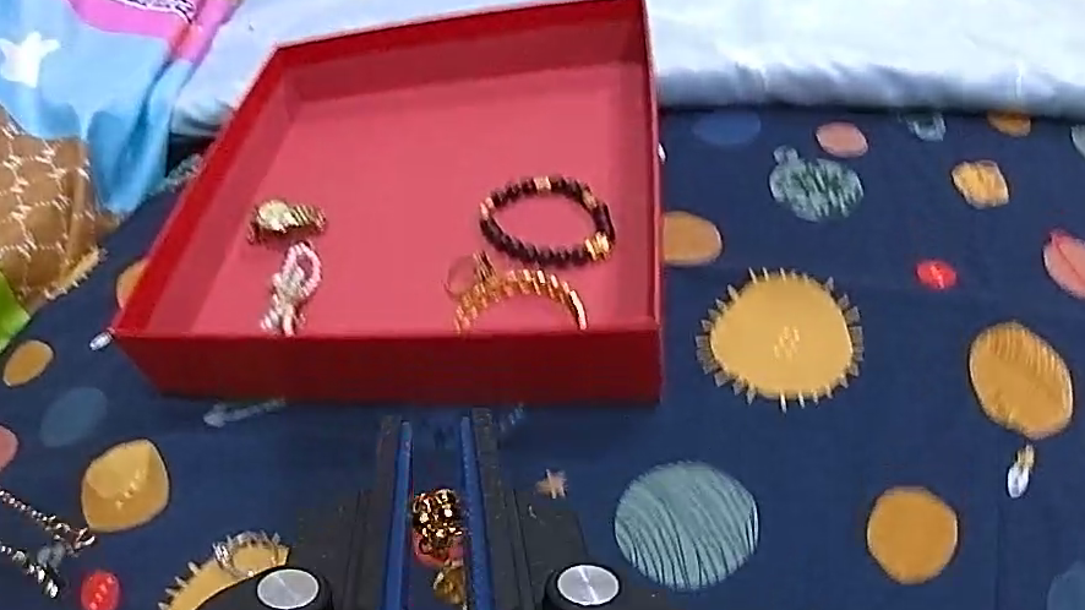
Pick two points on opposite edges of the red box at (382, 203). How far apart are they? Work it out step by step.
Real span ≈ 24.8 cm
Edges: (176, 208), (657, 197)
Span in pixels = sqrt((657 - 176)^2 + (208 - 197)^2) = 481 px
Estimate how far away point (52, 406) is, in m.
0.363
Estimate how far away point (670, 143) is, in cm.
42.4
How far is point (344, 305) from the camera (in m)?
0.366
